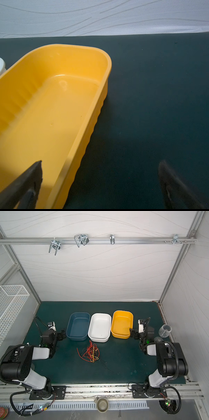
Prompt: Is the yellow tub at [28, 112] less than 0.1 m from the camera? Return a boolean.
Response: false

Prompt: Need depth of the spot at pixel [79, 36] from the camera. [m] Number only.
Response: 0.37

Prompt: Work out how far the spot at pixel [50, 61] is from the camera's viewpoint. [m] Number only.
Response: 0.23

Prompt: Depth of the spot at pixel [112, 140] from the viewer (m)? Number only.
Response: 0.17

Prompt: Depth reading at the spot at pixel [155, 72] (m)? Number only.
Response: 0.25

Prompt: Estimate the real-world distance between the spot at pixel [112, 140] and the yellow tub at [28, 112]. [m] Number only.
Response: 0.16

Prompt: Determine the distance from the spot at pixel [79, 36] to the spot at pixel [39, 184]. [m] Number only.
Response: 0.39

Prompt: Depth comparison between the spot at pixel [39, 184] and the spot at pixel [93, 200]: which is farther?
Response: spot at pixel [93, 200]

